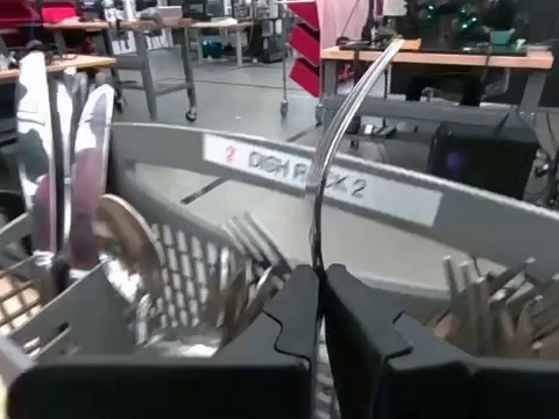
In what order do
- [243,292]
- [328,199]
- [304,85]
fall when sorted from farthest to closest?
[304,85], [243,292], [328,199]

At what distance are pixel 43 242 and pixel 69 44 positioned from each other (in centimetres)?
423.4

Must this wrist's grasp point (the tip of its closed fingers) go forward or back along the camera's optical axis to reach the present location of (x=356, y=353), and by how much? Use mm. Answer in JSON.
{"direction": "back", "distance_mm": 41}

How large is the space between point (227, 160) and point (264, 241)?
4.1cm

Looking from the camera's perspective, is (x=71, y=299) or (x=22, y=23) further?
(x=22, y=23)

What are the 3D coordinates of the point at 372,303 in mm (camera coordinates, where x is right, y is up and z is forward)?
(19, -19, 77)

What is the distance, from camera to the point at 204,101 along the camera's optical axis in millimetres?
4416

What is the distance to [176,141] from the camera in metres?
0.180

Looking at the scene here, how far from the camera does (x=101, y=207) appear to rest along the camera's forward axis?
0.199 metres

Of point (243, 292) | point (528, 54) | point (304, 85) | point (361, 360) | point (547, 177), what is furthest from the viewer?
point (304, 85)

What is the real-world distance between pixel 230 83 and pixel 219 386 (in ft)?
18.098

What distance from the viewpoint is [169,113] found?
390.3 cm

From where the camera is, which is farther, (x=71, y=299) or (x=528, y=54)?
(x=528, y=54)

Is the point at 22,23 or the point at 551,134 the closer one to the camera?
the point at 551,134

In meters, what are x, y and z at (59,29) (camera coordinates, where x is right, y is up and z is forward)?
(-2.055, 1.684, 3.496)

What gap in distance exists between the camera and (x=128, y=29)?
3099mm

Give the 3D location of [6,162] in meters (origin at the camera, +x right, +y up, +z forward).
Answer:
(-1.411, 0.243, 1.931)

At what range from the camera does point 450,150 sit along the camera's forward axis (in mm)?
1957

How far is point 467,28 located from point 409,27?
0.361m

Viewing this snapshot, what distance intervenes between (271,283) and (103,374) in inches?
5.34

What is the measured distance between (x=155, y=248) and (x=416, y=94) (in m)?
2.449

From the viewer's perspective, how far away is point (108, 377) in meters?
0.034

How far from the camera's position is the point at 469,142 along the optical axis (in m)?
1.891

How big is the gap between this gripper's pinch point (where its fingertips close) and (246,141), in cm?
7.1

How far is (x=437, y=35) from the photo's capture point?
2.266 metres

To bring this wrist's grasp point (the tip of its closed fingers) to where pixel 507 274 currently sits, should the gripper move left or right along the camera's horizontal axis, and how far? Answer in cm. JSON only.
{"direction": "right", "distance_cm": 5.8}

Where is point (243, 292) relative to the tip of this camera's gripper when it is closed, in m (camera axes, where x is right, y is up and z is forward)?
(-0.028, -0.020, 0.065)
